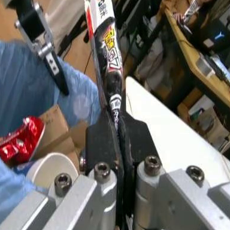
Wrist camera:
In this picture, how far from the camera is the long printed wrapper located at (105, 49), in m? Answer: about 0.135 m
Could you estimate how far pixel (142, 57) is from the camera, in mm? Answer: about 2302 mm
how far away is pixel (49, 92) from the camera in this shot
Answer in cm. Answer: about 34.6 cm
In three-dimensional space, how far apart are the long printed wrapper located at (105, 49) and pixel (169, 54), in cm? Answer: about 215.9 cm
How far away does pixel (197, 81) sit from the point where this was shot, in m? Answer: about 1.392 m
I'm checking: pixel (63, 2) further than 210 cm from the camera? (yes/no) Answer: no
